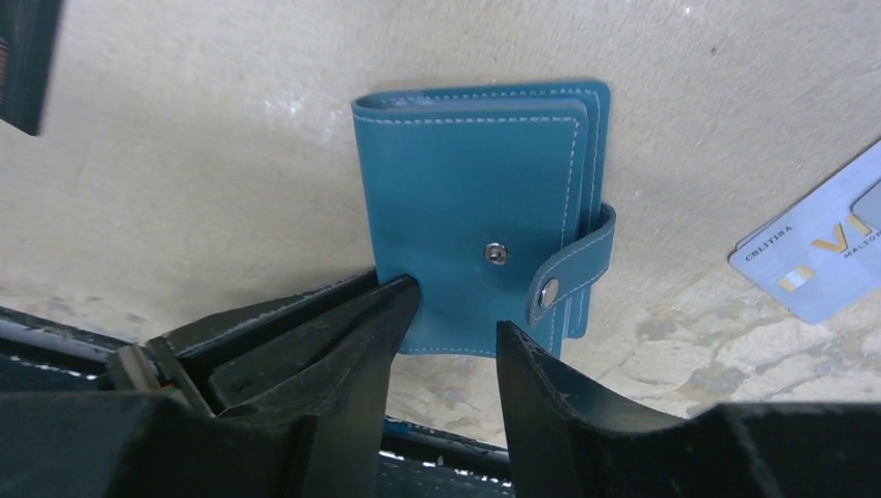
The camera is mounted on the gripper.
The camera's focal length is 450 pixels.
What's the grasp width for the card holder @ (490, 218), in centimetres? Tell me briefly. Edge to edge, the card holder @ (490, 218) spans 8.7 centimetres.
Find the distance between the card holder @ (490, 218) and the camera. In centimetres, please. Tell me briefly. Looking through the camera, the card holder @ (490, 218) is about 15.3 centimetres away.
